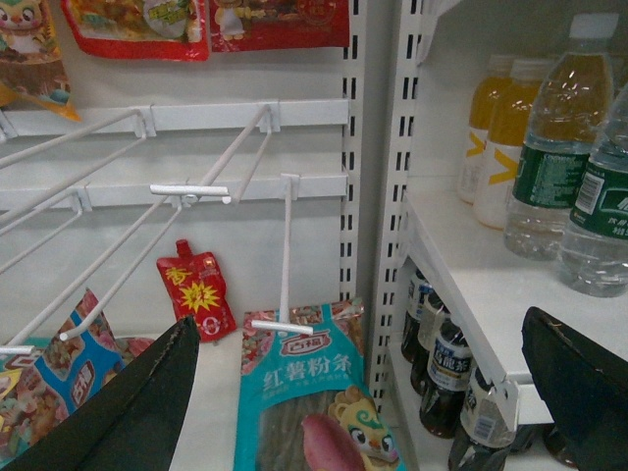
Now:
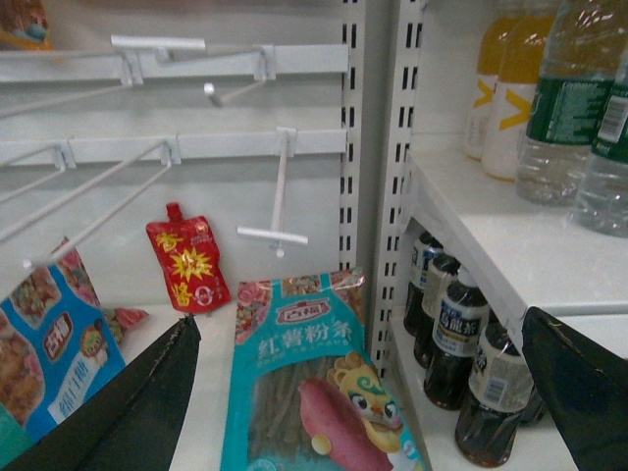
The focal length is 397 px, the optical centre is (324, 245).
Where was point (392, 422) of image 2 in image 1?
[389, 456]
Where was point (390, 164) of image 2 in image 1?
[387, 203]
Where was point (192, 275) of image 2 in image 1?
[200, 306]
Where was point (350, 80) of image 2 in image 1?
[350, 129]
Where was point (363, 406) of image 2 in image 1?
[362, 441]
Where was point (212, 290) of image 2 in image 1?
[219, 321]
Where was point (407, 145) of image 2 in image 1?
[404, 187]
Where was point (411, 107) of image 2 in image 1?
[408, 152]
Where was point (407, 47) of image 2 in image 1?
[404, 98]
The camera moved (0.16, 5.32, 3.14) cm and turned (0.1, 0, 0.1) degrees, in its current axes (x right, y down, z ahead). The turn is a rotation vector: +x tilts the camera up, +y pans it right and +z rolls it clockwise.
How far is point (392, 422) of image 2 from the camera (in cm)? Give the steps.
Same point in image 1: (389, 456)
Lens distortion: small
Corrected for the turn = (389, 456) rotated by (-0.1, 0, -0.1) degrees = (389, 457)
Parallax in y = 457 - 422 = 35 px
Pixels from centre = 457 - 245 = 212 px
Depth = (focal length * move down - pixels from centre * move ahead) / parallax = (397 * 5.32 - 212 * 3.14) / 35 = (2112.04 - 665.68) / 35 = 1446.36 / 35 = 41.3 cm
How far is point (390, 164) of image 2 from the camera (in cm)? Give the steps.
Same point in image 1: (387, 203)
Lens distortion: small
Corrected for the turn = (387, 203) rotated by (-0.1, 0, -0.1) degrees = (387, 204)
Parallax in y = 204 - 164 = 40 px
Pixels from centre = 204 - 245 = -41 px
Depth = (focal length * move down - pixels from centre * move ahead) / parallax = (397 * 5.32 - (-41) * 3.14) / 40 = (2112.04 - (-128.74)) / 40 = 2240.78 / 40 = 56.0 cm
